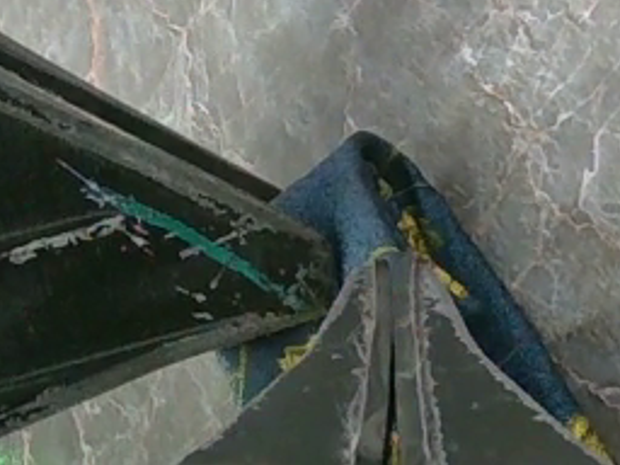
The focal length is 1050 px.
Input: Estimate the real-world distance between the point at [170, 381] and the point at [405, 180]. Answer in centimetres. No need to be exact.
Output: Between the point at [170, 381] and the point at [405, 180], the distance is 9 centimetres.
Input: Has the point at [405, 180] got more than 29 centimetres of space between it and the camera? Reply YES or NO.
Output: NO
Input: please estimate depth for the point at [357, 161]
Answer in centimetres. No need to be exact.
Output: From the viewpoint of this photo, the point at [357, 161] is 18 centimetres away.
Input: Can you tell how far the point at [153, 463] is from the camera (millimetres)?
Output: The camera is separated from the point at [153, 463] by 243 millimetres.
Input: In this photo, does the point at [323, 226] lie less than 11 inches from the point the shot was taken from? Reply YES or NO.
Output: YES
